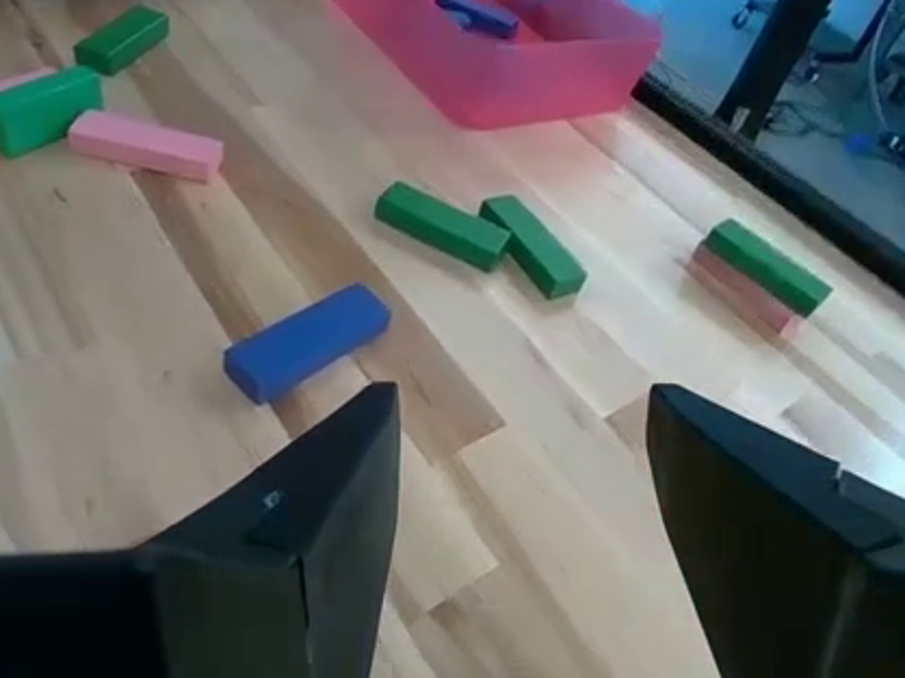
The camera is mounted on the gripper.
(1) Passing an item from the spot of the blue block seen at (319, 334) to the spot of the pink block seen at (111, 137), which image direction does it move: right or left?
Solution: Left.
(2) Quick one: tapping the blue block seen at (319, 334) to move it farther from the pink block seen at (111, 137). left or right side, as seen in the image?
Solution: Left.
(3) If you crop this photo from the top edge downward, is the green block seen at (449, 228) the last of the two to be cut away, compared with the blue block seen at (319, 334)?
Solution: No.
